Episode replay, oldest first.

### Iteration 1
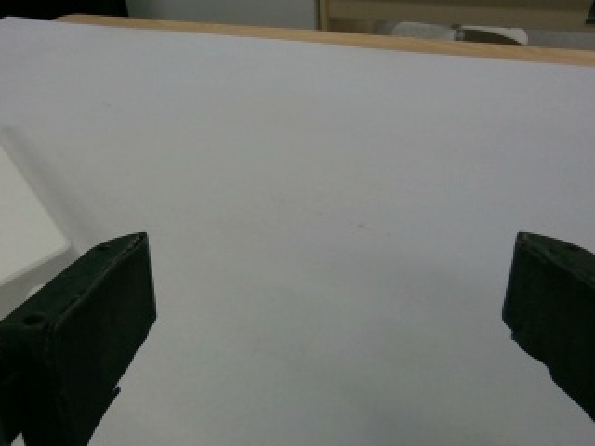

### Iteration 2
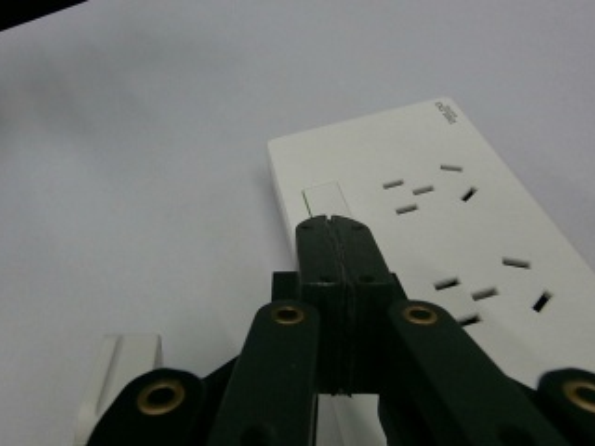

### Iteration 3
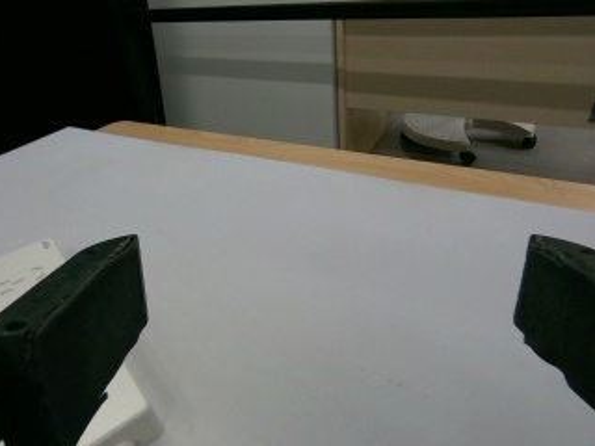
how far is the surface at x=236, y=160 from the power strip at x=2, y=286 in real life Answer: The distance is about 283 mm.
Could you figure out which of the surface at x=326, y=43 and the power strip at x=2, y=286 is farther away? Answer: That would be the surface at x=326, y=43.
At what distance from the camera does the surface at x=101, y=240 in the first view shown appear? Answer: It's 211 mm away.
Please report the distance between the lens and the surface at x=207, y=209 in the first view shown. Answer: It's about 224 mm away.
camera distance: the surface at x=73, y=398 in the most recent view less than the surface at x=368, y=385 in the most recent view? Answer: yes
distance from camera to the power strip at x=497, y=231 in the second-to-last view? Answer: The depth is 133 mm.
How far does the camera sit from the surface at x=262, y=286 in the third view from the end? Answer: About 180 mm from the camera.
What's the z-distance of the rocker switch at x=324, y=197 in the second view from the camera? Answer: The depth is 151 mm.
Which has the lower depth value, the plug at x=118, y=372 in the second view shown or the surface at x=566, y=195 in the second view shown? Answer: The plug at x=118, y=372 in the second view shown is closer to the camera.
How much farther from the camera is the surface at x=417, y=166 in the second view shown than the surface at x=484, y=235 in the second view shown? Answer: Looks like 22 mm.
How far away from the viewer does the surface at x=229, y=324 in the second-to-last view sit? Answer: The surface at x=229, y=324 in the second-to-last view sits about 151 mm away.
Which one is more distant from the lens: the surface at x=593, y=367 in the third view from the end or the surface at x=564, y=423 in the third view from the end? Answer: It would be the surface at x=564, y=423 in the third view from the end.
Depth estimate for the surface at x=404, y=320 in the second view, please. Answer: Roughly 68 mm from the viewpoint.
